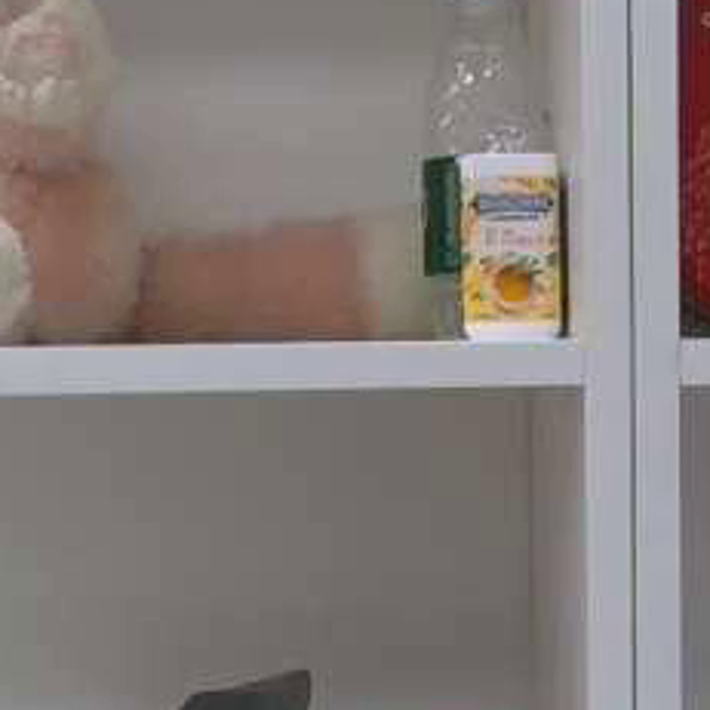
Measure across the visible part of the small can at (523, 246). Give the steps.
Physical size ≈ 4.1 cm
Endpoints: (461, 248), (559, 246)
Apparent size = √((559 − 461)² + (248 − 246)²) = 98 px
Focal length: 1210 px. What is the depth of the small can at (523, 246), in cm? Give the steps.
Depth = focal length × physical size ÷ apparent size = 1210 × 4.1 ÷ 98 = 50.6 cm
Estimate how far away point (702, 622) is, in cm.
73.3
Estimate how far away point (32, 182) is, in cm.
55.0
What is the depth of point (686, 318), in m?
0.674
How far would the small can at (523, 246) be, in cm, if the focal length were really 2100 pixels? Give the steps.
Depth = focal length × physical size ÷ apparent size = 2100 × 4.1 ÷ 98 = 87.9 cm
